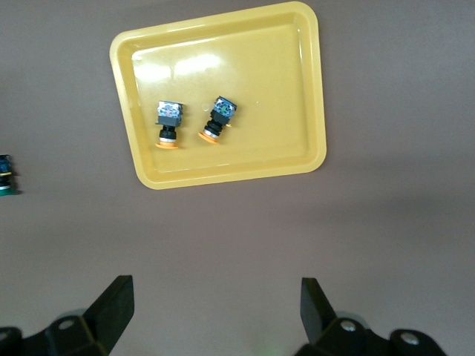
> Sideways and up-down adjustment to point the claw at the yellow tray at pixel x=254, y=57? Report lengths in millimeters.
right by 40 mm, up by 225 mm
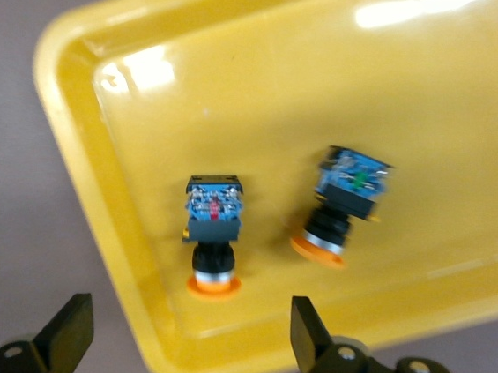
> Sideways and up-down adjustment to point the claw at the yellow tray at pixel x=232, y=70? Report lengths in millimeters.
right by 21 mm, up by 125 mm
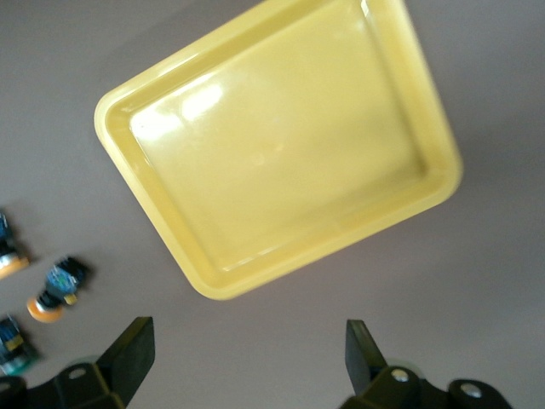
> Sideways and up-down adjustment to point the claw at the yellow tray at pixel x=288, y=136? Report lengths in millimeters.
right by 28 mm, up by 113 mm
